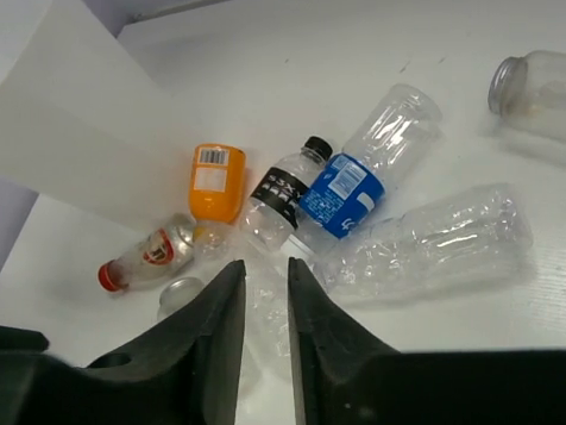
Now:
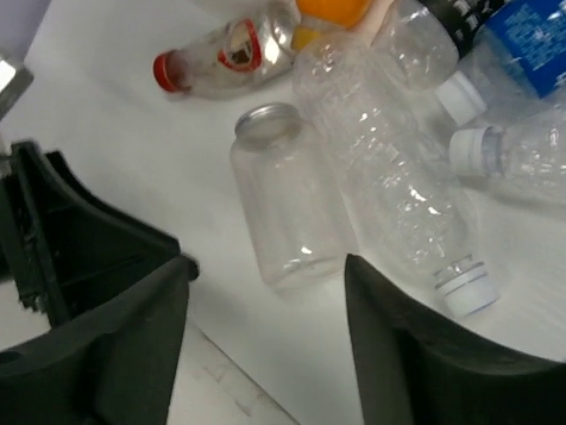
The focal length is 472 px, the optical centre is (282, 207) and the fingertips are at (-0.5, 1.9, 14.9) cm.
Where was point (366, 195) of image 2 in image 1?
[259, 331]
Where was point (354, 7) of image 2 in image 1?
[229, 209]
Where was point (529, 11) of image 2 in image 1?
[314, 193]
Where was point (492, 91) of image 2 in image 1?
[314, 241]
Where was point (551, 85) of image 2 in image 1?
[340, 229]
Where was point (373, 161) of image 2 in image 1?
[260, 305]
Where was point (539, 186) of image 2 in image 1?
[353, 291]
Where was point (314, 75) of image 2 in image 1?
[206, 254]
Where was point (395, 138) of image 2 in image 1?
[269, 285]
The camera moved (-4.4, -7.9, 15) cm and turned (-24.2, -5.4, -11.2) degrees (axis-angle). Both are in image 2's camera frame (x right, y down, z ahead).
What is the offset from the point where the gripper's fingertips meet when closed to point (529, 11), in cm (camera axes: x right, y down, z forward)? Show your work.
Same point in image 1: (314, 193)
Lens distortion: small
Without the rotation = (314, 193) rotated by (24.2, 5.4, 11.2) degrees = (389, -10)
Shift in x = 389 − 529 = -140 px
Pixels from centre = 389 − 282 = 107 px
Depth = (focal length × move right − pixels from centre × move ahead) ÷ shift = (472 × (-4.4) − 107 × 15) ÷ (-140) = (-2076.8 − 1605) ÷ (-140) = -3681.8 ÷ (-140) = 26.3 cm
Right of the camera ≈ 14.0 cm
Down from the camera ≈ -11.1 cm
From the fingertips = (right, down, depth) − fingertips = (14.0, -11.1, 26.3) − (-0.5, 1.9, 14.9) = (14.5, -13.0, 11.4) cm
If I closed now, would that point be between the fingertips? no
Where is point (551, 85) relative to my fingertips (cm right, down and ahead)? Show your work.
Same point in image 1: (340, 229)
Lens distortion: small
Without the rotation = (340, 229) rotated by (24.2, 5.4, 11.2) degrees = (407, 38)
Shift in x = 407 − 551 = -144 px
Pixels from centre = 407 − 282 = 125 px
Depth = (focal length × move right − pixels from centre × move ahead) ÷ shift = (472 × (-4.4) − 125 × 15) ÷ (-144) = (-2076.8 − 1875) ÷ (-144) = -3951.8 ÷ (-144) = 27.4 cm
Right of the camera ≈ 15.7 cm
Down from the camera ≈ -7.2 cm
From the fingertips = (right, down, depth) − fingertips = (15.7, -7.2, 27.4) − (-0.5, 1.9, 14.9) = (16.2, -9.1, 12.5) cm
If I closed now, would that point be between the fingertips? no
